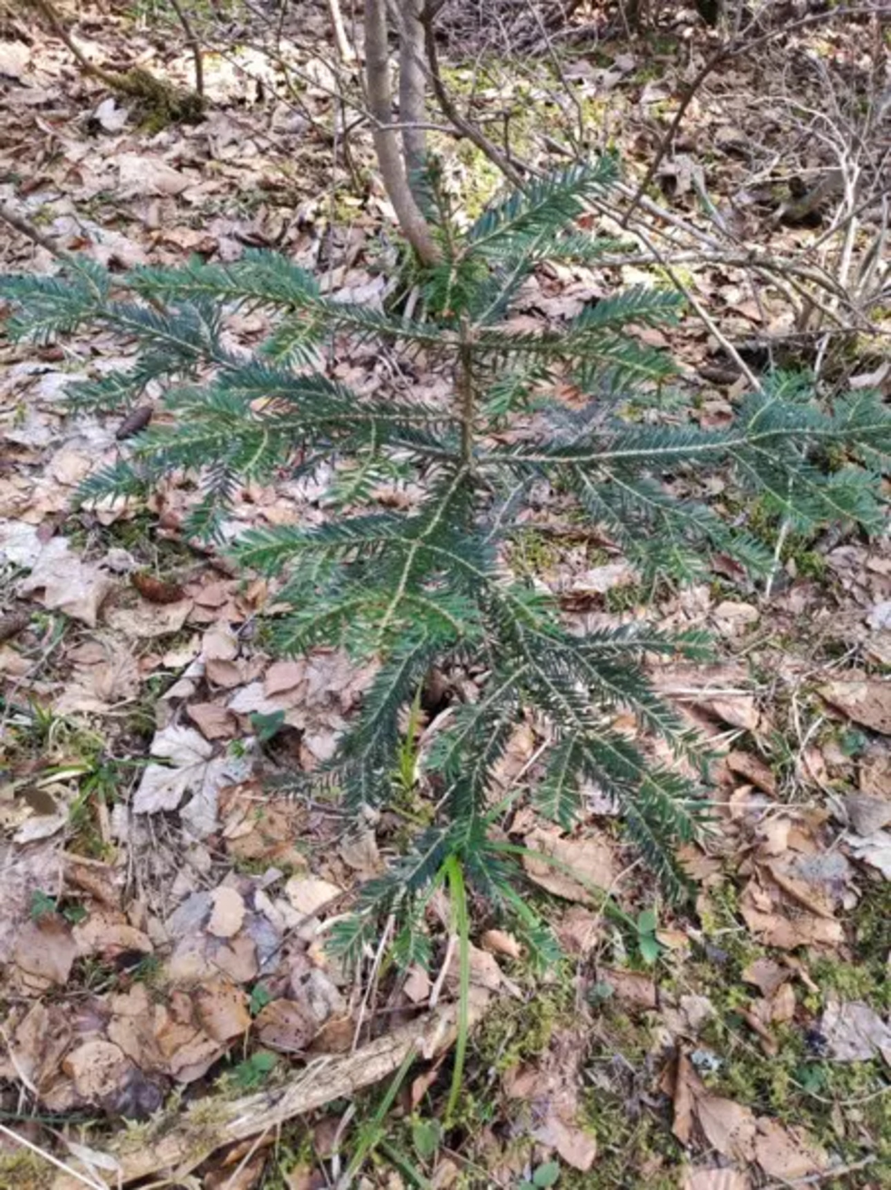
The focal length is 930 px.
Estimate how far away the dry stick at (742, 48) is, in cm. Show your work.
Edge pixels: (622, 220), (883, 6)
Real size: about 28.0 cm
Size in pixels = sqrt((883 - 622)^2 + (220 - 6)^2) = 338 px
Distance from the camera = focal length * real size / size in pixels = 930 * 28.0 / 338 = 77.0 cm
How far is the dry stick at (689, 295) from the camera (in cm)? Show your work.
Edge pixels: (624, 215), (760, 389)
Real size: about 22.3 cm
Size in pixels = sqrt((760 - 624)^2 + (389 - 215)^2) = 221 px
Distance from the camera = focal length * real size / size in pixels = 930 * 22.3 / 221 = 93.8 cm
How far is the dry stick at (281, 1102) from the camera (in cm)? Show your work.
Edge pixels: (108, 1173), (455, 1032)
Real size: about 23.2 cm
Size in pixels = sqrt((455 - 108)^2 + (1173 - 1032)^2) = 375 px
Distance from the camera = focal length * real size / size in pixels = 930 * 23.2 / 375 = 57.5 cm
